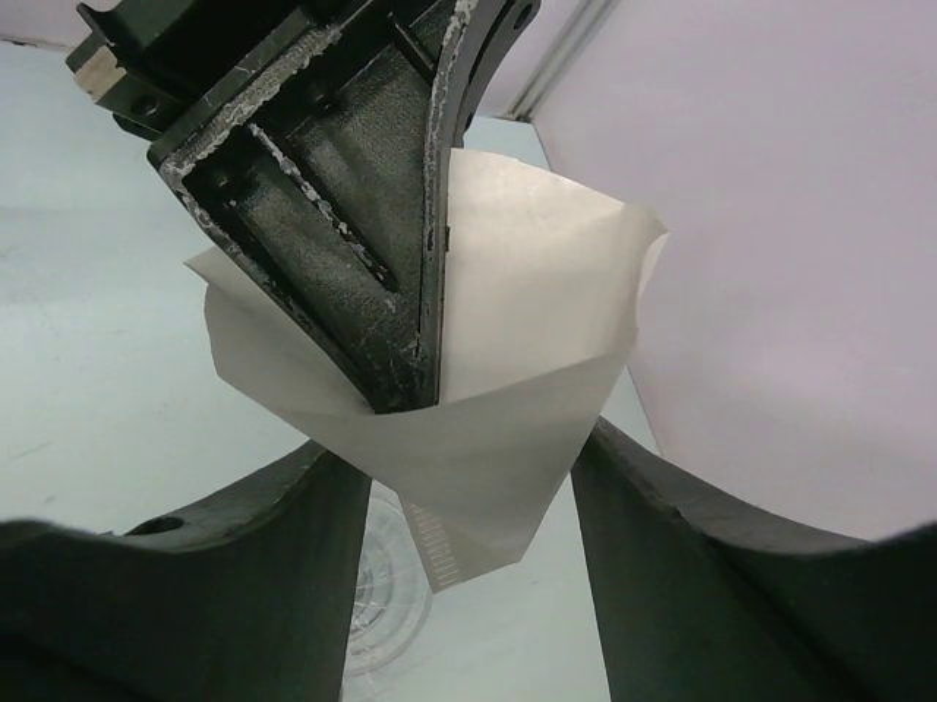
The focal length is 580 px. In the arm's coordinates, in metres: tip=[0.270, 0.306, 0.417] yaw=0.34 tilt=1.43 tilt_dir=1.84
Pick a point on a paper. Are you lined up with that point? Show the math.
Paper: pixel (551, 259)
Where the gripper would land if lowered vertically: (470, 419)
Offset right in the image ≈ 0.002 m
Offset up in the image ≈ 0.027 m
Image right, in the arm's axes = (cos(yaw), sin(yaw)) = (cos(0.34), sin(0.34)) = (0.943, 0.333)
Image up, in the arm's axes = (-sin(yaw), cos(yaw)) = (-0.333, 0.943)
Move = offset right * image right + offset up * image up = 0.002 * (0.943, 0.333) + 0.027 * (-0.333, 0.943) = (-0.007, 0.026) m
Goal = tip + move = (0.270, 0.306) + (-0.007, 0.026) = (0.263, 0.332) m
Distance to move = sqrt((-0.007)^2 + 0.026^2) = 0.027 m
Lined up (within 0.02 m)? 0.027 >= 0.02, so no
